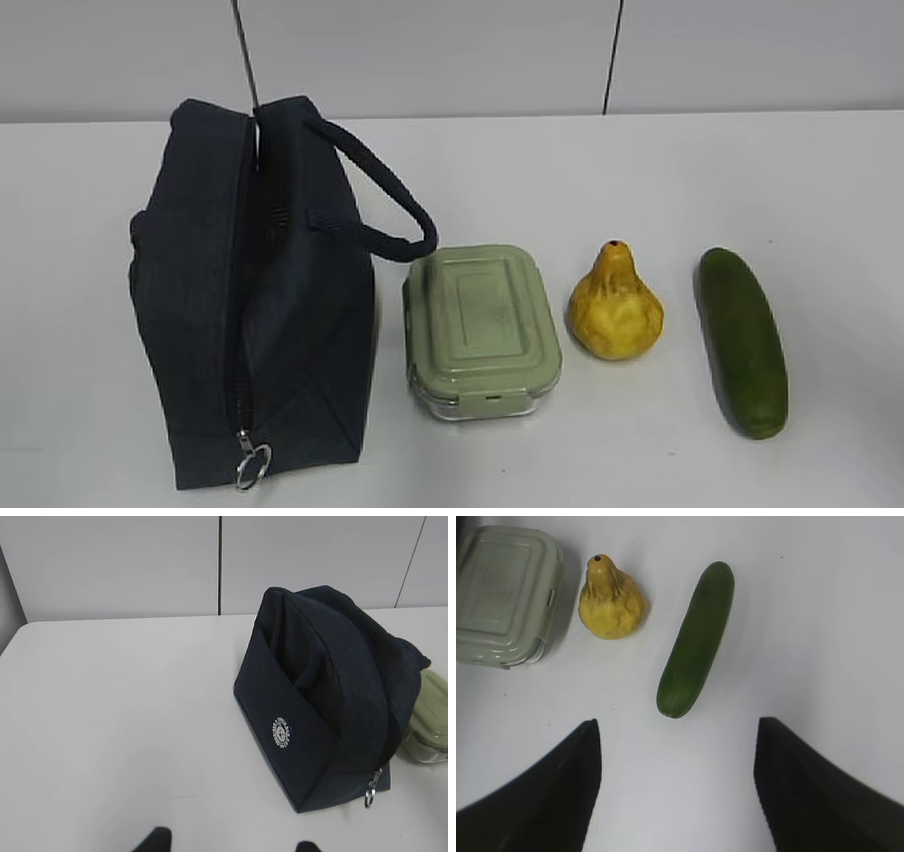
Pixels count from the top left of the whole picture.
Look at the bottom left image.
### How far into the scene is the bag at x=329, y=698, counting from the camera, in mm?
337

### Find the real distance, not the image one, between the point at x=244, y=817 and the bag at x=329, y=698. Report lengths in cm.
16.5

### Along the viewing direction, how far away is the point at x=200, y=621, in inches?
27.2

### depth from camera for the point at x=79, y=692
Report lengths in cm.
52.8

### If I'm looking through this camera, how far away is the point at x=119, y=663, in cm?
58.3

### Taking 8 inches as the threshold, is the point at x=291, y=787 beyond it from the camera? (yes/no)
Yes.

